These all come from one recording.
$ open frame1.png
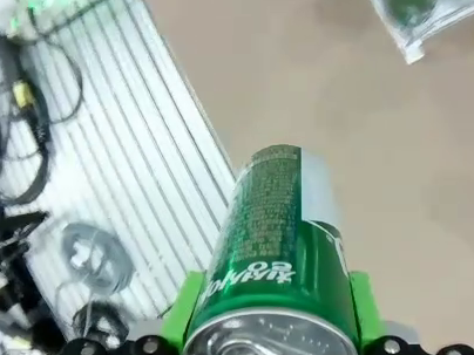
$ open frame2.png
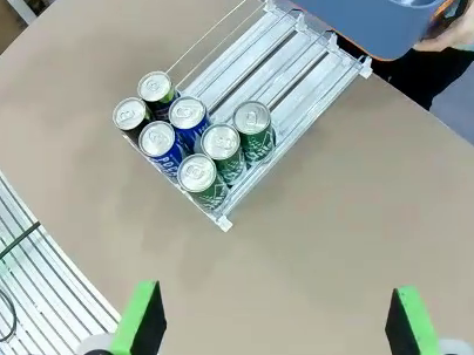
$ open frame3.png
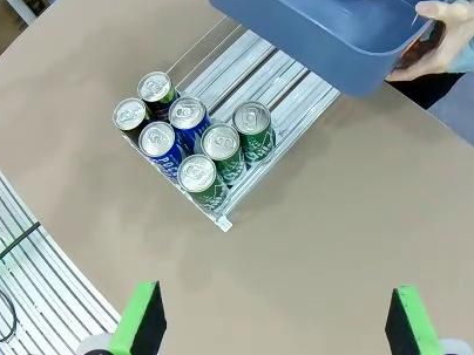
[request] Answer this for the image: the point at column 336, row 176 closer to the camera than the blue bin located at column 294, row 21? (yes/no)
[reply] no
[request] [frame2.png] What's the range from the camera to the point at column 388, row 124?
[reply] around 67.3 centimeters
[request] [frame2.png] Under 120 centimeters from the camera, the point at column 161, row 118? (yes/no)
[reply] yes
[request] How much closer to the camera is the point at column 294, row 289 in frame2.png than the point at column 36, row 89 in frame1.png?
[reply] 10.7 centimeters
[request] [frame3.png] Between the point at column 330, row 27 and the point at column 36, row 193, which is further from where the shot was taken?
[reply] the point at column 36, row 193
